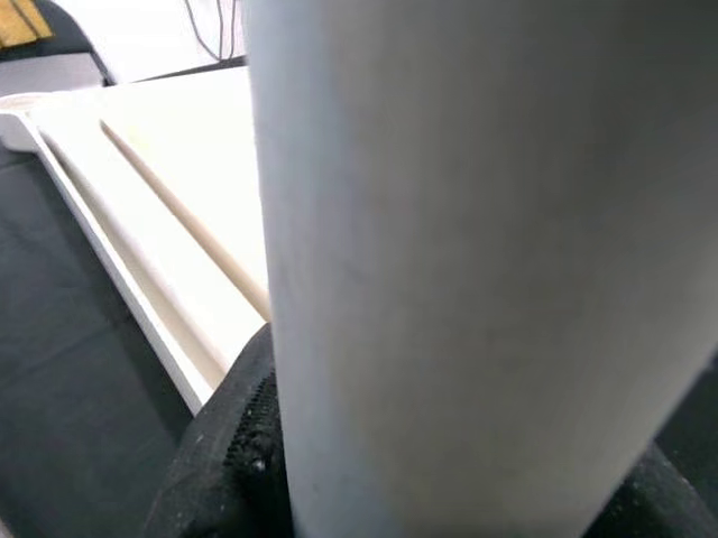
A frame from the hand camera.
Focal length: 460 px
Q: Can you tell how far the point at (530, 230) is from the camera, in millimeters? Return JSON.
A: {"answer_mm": 43}
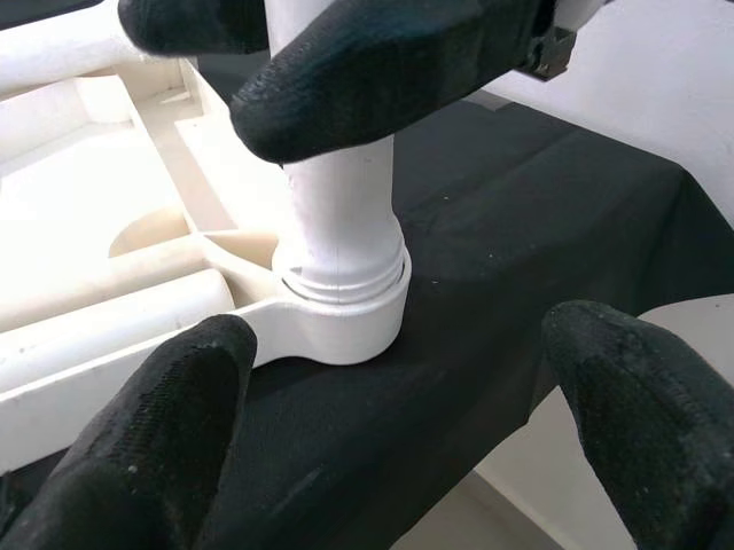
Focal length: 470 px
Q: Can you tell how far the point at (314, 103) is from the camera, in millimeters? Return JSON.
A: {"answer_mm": 62}
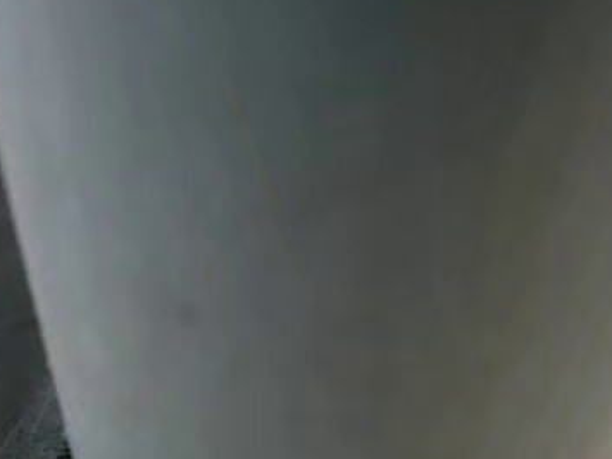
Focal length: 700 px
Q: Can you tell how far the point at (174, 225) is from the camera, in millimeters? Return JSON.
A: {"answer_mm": 47}
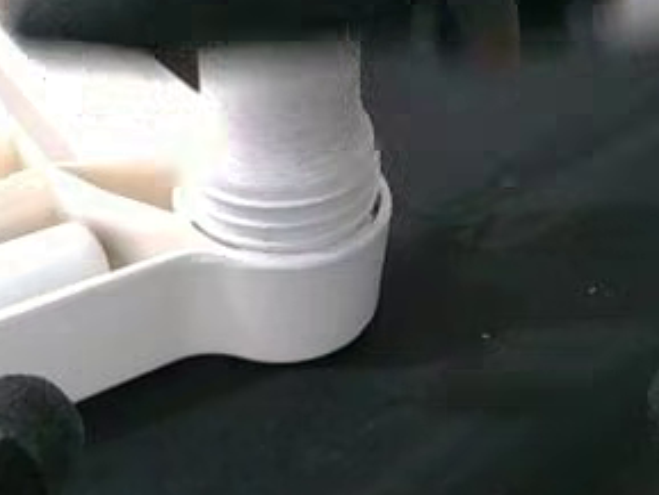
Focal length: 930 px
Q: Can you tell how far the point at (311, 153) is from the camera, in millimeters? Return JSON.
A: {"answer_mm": 163}
